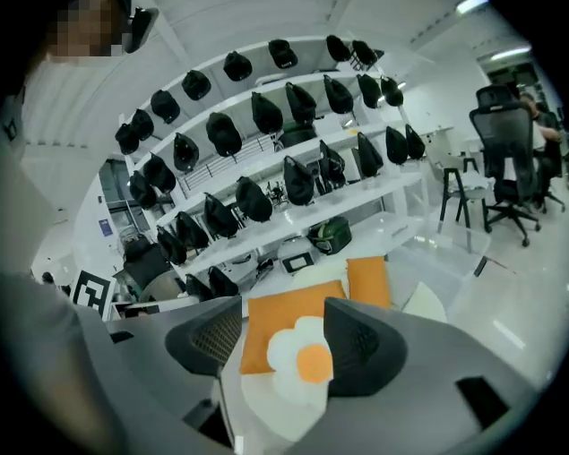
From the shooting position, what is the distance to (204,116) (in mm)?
546

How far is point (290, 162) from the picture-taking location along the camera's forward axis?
63.5cm

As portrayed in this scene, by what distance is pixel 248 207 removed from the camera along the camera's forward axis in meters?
0.622

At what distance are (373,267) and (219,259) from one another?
2.717 ft

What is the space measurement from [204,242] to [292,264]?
0.659 metres

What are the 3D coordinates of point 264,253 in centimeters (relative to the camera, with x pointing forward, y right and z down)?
(147.0, -21.9, 28.4)

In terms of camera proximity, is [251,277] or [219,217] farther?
[251,277]

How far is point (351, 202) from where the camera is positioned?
0.754 m

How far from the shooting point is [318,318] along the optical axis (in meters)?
0.430

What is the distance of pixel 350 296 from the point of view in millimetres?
533

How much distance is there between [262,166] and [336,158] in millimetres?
379

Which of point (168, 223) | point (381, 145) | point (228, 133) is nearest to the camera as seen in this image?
point (228, 133)

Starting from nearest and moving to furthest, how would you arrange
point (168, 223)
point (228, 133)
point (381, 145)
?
point (228, 133), point (168, 223), point (381, 145)

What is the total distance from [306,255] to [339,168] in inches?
25.63

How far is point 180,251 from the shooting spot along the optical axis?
67.9 cm

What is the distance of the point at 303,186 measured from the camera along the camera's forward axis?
63.6cm

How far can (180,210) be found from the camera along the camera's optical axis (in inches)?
25.57

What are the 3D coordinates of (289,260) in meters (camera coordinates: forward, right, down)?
(1.037, 0.042, 0.256)

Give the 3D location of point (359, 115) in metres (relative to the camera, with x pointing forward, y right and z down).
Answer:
(1.073, 0.782, -1.174)

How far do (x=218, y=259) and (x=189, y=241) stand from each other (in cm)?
19.8

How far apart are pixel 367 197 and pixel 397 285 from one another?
525 mm

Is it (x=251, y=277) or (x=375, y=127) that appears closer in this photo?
(x=375, y=127)

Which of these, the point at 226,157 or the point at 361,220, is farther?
the point at 361,220
